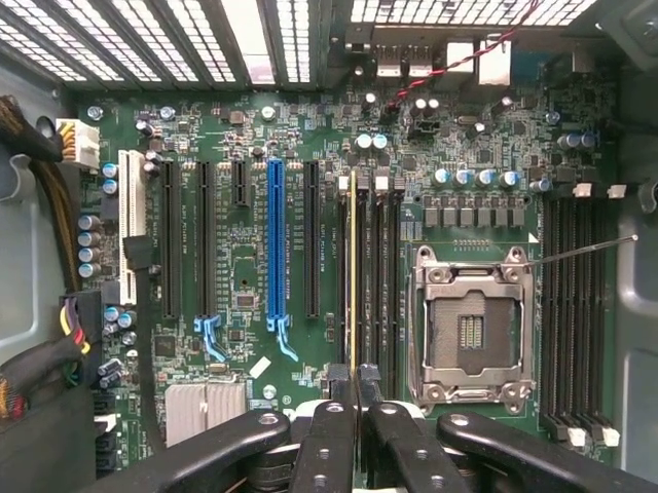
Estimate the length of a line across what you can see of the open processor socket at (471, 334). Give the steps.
True size ~ 8.3 cm
Edges: (471, 263), (471, 402)
Size in the image = 402 - 263 = 139 px
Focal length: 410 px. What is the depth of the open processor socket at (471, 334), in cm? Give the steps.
Distance = focal length * true size / size in the image = 410 * 8.3 / 139 = 24.5 cm
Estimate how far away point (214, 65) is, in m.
0.20
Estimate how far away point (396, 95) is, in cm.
23.8
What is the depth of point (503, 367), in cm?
24.3
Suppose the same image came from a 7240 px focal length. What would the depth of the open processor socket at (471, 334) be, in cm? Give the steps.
Distance = focal length * true size / size in the image = 7240 * 8.3 / 139 = 432.3 cm
